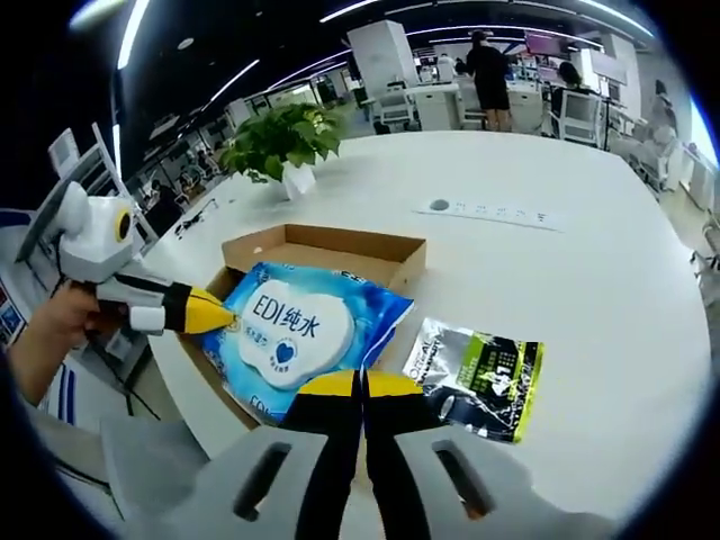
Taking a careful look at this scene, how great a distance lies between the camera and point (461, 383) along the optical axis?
0.715 ft

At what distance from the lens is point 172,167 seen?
4449 mm

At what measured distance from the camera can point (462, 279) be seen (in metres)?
0.316

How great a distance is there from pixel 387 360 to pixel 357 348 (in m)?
0.158

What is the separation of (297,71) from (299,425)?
23.669 feet

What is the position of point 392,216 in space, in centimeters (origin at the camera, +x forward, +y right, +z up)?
(47.8, 6.5, 10.2)

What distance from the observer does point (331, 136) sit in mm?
595

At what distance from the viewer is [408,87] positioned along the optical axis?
3.962 meters

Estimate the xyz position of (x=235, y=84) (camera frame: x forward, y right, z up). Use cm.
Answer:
(435.8, -339.2, 493.5)

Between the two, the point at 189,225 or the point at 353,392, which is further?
the point at 189,225

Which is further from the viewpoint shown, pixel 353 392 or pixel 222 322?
pixel 222 322

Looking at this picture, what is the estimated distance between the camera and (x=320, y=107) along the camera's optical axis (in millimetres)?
567

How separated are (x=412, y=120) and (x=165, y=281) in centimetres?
327.4

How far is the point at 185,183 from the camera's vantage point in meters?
4.780

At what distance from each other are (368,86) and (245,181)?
483.0 centimetres

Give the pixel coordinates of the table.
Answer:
(586, 281)

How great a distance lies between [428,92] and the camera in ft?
7.402

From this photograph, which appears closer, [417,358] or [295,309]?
[295,309]
